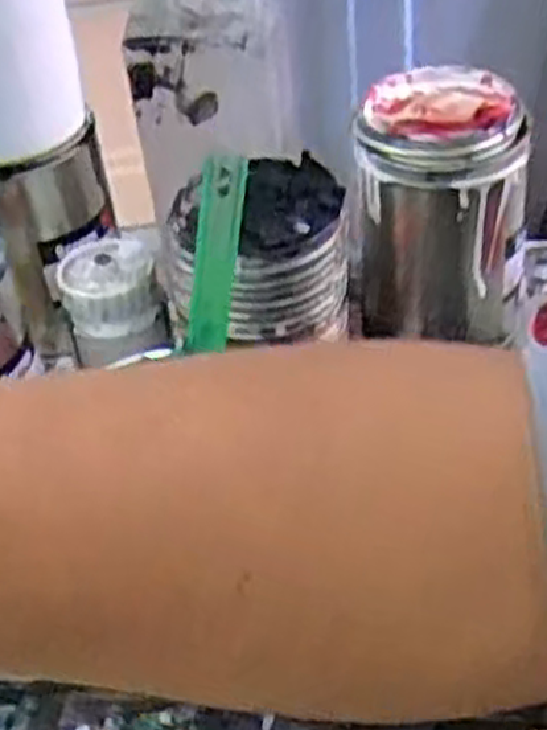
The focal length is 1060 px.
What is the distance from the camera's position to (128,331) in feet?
2.158

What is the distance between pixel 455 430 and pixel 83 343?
1.440ft

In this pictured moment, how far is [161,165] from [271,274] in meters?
0.175

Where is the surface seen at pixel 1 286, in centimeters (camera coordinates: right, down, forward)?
(-15.5, -4.3, 61.4)

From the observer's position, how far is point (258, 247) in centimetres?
60.0

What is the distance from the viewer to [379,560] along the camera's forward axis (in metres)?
0.235

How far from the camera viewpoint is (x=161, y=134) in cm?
71.4

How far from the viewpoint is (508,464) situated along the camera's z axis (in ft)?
0.816

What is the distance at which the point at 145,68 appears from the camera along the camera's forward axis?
681mm

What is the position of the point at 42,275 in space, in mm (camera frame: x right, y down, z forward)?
(-157, -59, 733)

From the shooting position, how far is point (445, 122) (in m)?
0.672

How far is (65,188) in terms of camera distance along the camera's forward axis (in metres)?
0.701

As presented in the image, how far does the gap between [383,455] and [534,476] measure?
37 mm

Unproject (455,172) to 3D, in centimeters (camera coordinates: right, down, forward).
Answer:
(10.8, -11.2, 65.6)

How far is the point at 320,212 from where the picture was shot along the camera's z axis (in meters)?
0.606
